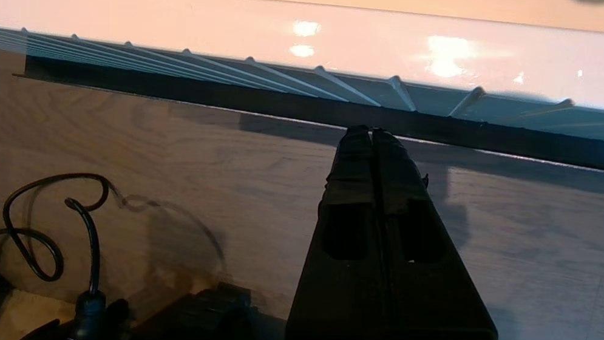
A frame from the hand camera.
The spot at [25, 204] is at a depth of 71.2 cm.
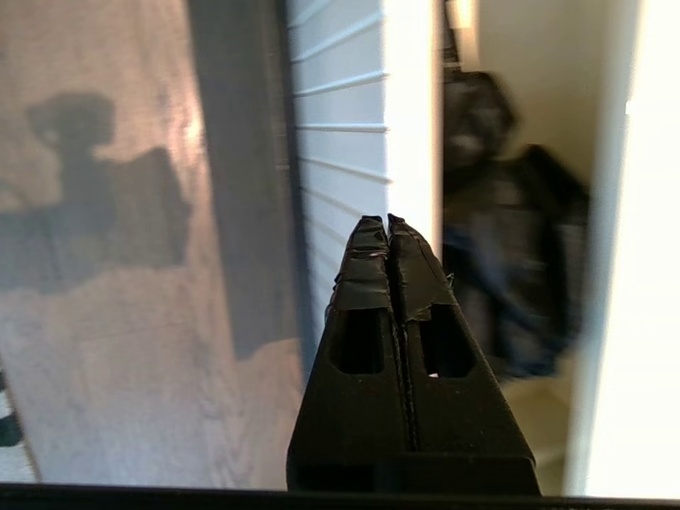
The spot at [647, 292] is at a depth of 25.8 cm.
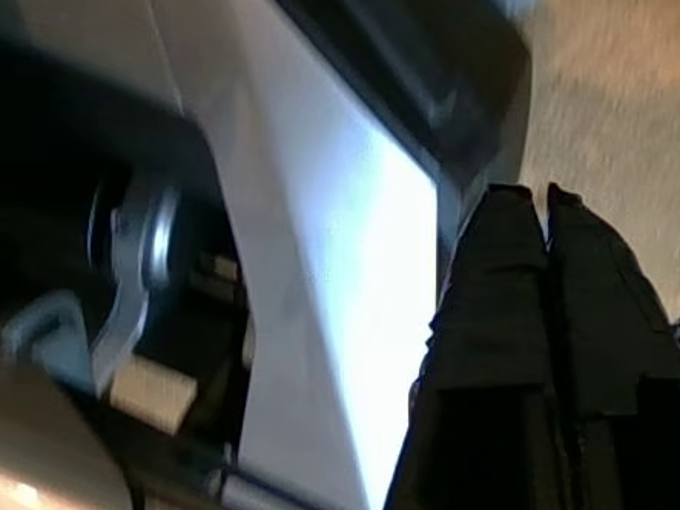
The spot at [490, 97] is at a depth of 42.7 cm.
